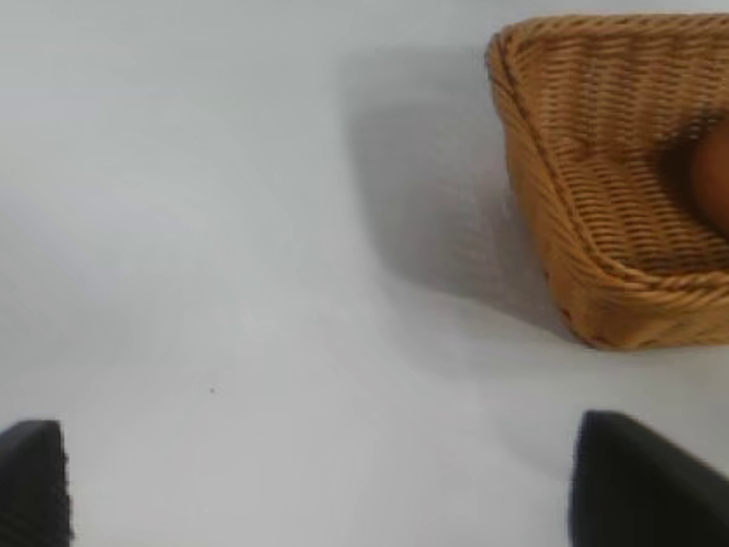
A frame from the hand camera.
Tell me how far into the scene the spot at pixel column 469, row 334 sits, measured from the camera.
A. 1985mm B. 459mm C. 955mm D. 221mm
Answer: B
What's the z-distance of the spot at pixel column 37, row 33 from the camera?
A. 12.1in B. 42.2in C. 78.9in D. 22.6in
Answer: D
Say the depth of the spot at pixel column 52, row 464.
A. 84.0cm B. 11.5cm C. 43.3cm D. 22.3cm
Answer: B
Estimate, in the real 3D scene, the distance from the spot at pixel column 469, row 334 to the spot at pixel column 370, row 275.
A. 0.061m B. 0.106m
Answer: A
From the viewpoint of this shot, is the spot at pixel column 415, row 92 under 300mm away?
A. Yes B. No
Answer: B
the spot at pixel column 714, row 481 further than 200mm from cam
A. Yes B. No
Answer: B
